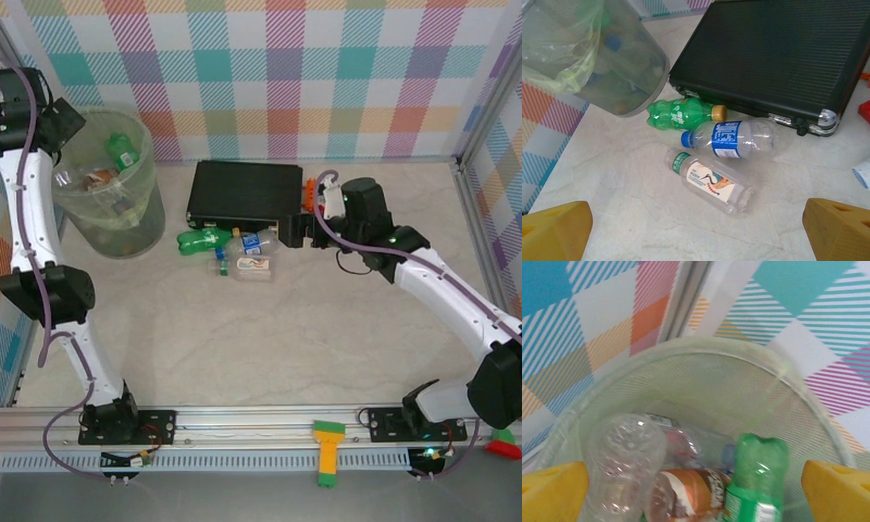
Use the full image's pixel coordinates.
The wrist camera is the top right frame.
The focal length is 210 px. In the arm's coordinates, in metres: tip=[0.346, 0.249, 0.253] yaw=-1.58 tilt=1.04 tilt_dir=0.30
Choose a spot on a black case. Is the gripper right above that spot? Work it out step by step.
Black case: at (777, 54)
Going straight down, the gripper lands at: (781, 236)
Error right in the image ~ 0.051 m
Error up in the image ~ 0.235 m
Image right, in the arm's axes = (cos(yaw), sin(yaw)) = (cos(-1.58), sin(-1.58)) = (-0.009, -1.000)
Image up, in the arm's axes = (-sin(yaw), cos(yaw)) = (1.000, -0.009)
Move = error right * image right + error up * image up = 0.051 * (-0.009, -1.000) + 0.235 * (1.000, -0.009) = (0.235, -0.053) m
New position = tip + move = (0.346, 0.249) + (0.235, -0.053) = (0.581, 0.196) m
Distance to move = sqrt(0.235**2 + (-0.053)**2) = 0.241 m
Lined up (within 0.02 m)? 0.241 >= 0.02, so no
